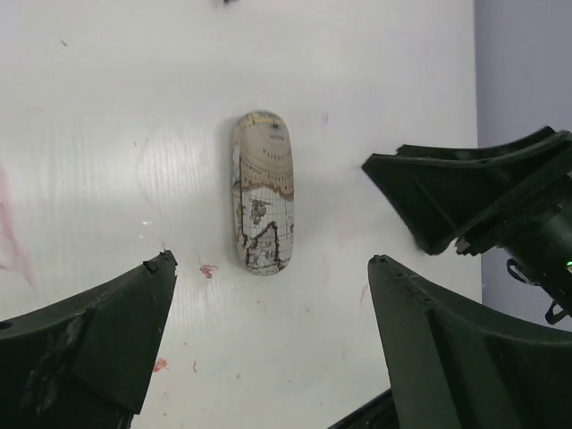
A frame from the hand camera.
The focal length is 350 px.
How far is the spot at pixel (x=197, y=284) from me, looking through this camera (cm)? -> 32.5cm
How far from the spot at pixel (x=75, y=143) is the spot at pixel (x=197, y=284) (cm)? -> 15.4cm
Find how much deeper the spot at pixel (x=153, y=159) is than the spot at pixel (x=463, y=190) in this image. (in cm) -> 7.9cm
